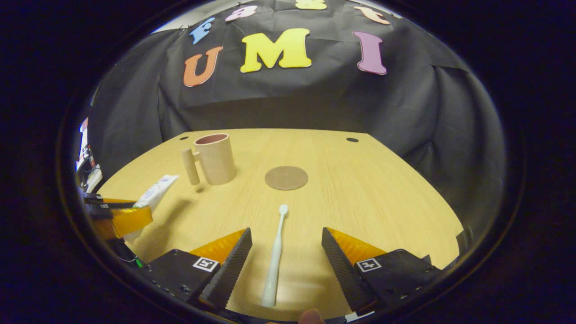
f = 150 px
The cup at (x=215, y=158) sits 0.246 meters from the camera.
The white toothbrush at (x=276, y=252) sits 0.137 meters from the camera.
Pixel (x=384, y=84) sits 0.458 meters from the camera.
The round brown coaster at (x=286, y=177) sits 0.294 meters from the camera.
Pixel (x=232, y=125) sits 0.723 meters from the camera.
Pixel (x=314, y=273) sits 0.114 meters from the camera.
